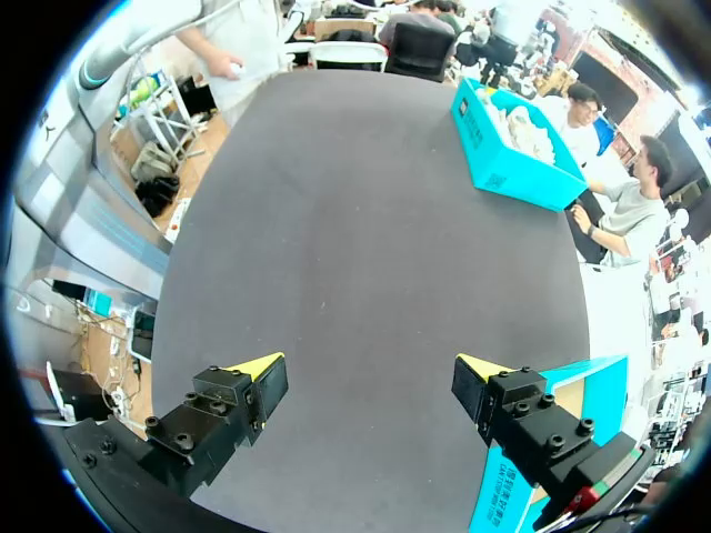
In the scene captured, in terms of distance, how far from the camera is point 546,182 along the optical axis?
1.316 feet

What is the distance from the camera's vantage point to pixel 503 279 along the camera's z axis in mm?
403

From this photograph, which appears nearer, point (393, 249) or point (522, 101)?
point (393, 249)

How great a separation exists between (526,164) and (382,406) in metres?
0.528

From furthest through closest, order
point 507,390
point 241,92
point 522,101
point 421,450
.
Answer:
1. point 241,92
2. point 522,101
3. point 421,450
4. point 507,390

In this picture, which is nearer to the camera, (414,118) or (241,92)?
(414,118)

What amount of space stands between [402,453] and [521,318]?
326 millimetres

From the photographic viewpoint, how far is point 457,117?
0.542 m

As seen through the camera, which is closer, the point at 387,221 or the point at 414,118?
the point at 387,221

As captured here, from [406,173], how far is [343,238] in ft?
0.671

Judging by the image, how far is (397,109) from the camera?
21.87 inches

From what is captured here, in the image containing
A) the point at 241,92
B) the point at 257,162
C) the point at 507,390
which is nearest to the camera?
the point at 507,390

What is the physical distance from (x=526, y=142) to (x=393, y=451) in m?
0.783

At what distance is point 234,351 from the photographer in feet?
1.036

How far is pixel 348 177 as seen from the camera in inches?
17.52

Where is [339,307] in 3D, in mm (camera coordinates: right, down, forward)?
(-49, 53, 358)

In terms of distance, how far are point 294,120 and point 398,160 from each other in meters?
0.309

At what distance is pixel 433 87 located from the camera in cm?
64.7

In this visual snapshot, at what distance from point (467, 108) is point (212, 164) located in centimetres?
67.3

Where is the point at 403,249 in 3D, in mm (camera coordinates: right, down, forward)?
(57, -42, 402)

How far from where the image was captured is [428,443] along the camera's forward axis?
0.968ft

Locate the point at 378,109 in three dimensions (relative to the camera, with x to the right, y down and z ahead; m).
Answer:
(0.020, -0.466, 0.547)

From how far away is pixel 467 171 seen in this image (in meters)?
0.489
